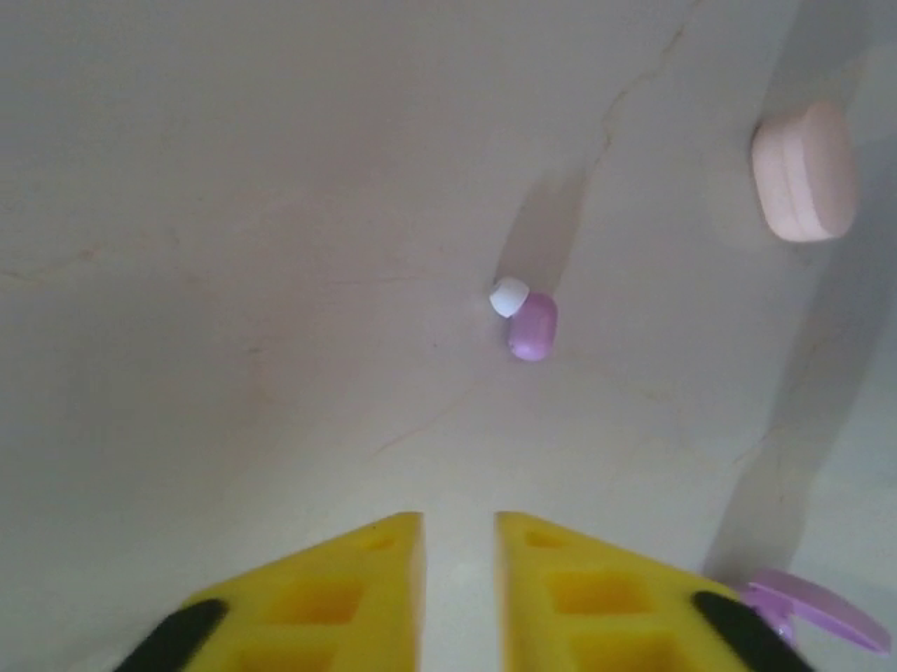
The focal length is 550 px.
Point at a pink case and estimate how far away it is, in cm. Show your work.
Location: (803, 171)
Edge pixels: (792, 114), (818, 242)
Span in pixels = √((818 - 792)² + (242 - 114)²) = 131 px
True span ≈ 5.6 cm
Distance from the camera = focal length · true span / span in pixels = 550 · 5.6 / 131 = 23.5 cm
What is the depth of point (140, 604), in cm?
12.8
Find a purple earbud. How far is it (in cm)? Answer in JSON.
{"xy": [530, 325], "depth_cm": 16.8}
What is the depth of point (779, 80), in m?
0.254
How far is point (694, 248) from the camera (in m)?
0.226
